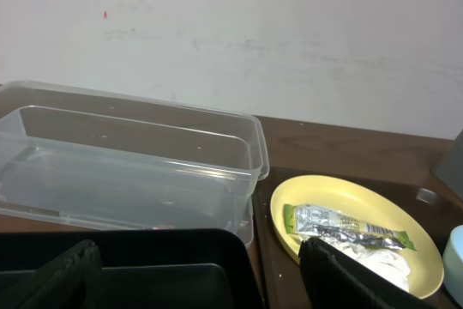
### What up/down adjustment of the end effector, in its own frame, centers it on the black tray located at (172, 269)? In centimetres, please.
down 14.6 cm

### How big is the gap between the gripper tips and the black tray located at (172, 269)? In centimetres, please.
19.3 cm

